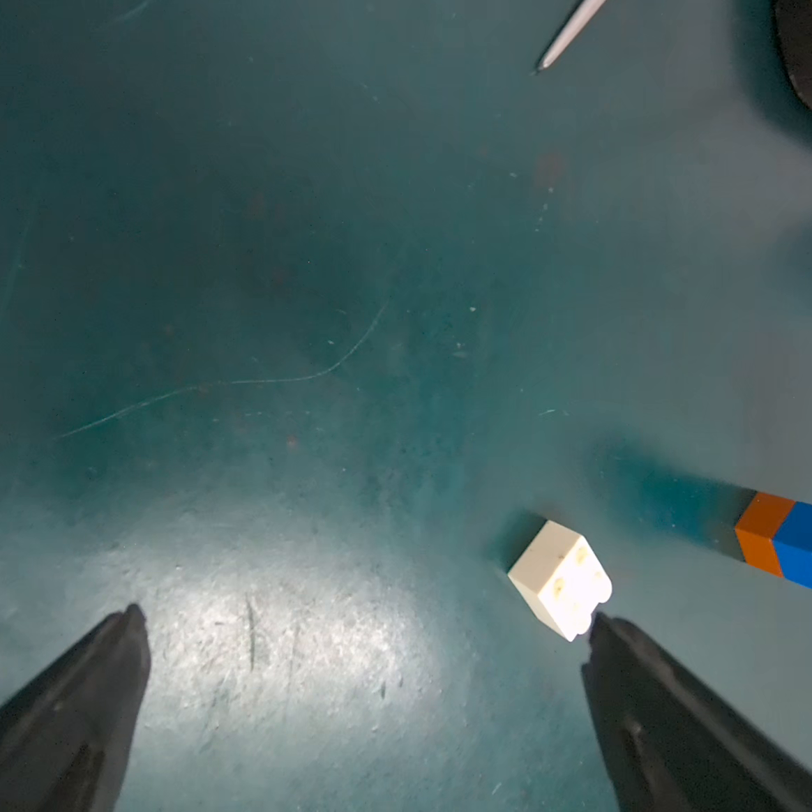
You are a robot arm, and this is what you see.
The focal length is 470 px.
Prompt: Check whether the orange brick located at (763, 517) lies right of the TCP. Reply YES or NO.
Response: YES

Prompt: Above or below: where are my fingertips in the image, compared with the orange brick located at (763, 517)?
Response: below

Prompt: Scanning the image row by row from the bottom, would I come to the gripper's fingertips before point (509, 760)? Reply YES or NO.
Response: NO

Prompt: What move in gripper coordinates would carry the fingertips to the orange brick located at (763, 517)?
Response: 23.2 centimeters to the right, then 10.3 centimeters down, then 15.1 centimeters forward

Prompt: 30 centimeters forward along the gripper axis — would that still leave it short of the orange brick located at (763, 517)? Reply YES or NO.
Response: NO

